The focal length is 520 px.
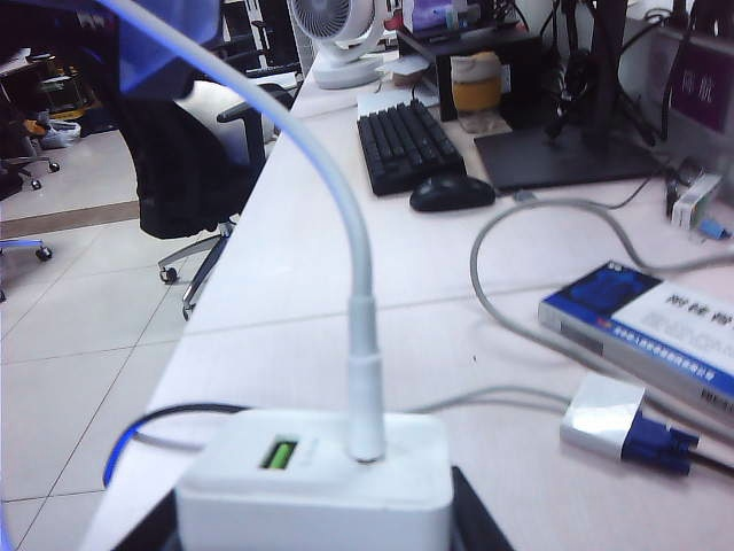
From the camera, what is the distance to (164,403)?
443mm

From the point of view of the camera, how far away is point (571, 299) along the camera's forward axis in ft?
1.462

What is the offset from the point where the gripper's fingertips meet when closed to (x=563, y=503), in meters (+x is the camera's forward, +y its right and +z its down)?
(0.217, 0.122, 0.100)

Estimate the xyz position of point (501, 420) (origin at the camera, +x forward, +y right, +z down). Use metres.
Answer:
(0.373, 0.091, 0.105)

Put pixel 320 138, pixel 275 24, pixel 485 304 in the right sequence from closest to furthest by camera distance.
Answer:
pixel 485 304 < pixel 320 138 < pixel 275 24

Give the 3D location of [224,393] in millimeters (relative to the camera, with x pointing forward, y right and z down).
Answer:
(444, -127, 101)

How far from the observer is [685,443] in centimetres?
32.0

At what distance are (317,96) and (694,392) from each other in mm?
1196

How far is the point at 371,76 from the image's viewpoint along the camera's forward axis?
1.392 meters

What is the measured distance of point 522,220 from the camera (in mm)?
630

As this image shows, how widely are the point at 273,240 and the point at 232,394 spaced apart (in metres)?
0.286

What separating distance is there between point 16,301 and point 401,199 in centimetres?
199.9

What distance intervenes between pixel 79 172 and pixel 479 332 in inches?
140.79

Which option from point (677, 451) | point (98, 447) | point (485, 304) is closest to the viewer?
point (677, 451)

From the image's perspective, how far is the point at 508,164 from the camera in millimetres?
760

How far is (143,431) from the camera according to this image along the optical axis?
418mm

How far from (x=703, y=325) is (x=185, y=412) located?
0.410m

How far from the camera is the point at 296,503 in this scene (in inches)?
3.08

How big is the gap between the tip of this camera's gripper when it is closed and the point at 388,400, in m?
0.318

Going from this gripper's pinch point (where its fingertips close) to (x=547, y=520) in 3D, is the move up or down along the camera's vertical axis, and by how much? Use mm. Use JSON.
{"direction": "down", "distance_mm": 106}

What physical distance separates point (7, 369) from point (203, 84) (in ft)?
3.673

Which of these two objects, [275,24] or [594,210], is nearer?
[594,210]

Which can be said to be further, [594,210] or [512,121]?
[512,121]

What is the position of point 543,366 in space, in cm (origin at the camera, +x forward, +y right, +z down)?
(41.4, 13.4, 7.4)

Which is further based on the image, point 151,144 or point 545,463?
point 151,144

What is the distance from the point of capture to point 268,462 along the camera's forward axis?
0.286 feet

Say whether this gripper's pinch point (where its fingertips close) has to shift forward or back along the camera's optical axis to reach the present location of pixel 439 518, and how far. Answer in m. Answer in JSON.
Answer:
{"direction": "back", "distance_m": 0.019}
